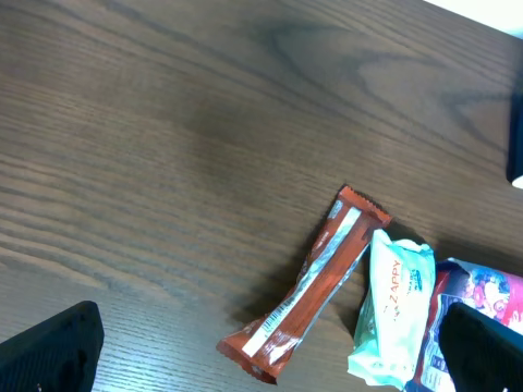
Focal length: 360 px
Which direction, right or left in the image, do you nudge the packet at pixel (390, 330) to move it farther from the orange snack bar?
right
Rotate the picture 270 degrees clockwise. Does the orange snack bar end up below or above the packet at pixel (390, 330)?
below
